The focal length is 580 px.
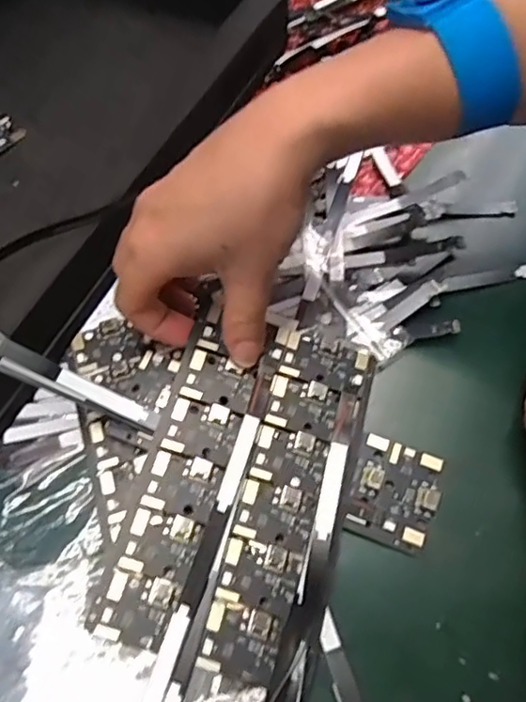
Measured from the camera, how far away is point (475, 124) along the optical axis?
0.204 metres

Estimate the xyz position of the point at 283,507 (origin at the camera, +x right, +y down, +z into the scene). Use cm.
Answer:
(0.8, 6.0, 22.4)

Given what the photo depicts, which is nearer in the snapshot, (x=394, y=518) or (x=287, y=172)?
(x=287, y=172)

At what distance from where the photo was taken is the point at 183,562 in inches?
8.31

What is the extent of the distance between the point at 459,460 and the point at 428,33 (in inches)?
6.24

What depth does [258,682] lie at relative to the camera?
20.1 centimetres

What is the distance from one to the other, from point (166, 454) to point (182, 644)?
0.215 ft

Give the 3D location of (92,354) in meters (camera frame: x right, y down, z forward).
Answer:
(-0.077, 0.002, 0.262)

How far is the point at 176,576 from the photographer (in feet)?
0.686

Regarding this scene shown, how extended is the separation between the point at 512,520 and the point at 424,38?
0.581 ft

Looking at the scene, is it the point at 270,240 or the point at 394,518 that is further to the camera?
the point at 394,518

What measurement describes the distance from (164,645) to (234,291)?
125 millimetres

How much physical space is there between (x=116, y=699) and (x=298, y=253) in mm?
194

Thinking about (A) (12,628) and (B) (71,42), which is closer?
(A) (12,628)

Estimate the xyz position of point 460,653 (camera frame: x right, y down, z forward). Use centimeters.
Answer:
(7.0, 10.6, 21.0)

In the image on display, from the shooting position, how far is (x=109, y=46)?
15.31 inches

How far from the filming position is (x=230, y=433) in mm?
232

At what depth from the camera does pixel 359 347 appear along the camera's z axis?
0.843 feet

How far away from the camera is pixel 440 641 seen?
8.31 inches

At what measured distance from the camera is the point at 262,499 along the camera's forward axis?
0.225 m

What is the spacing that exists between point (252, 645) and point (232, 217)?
5.79 inches

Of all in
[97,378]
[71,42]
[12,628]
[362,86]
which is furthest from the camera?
[71,42]

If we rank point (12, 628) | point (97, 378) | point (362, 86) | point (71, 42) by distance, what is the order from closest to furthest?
point (362, 86), point (12, 628), point (97, 378), point (71, 42)
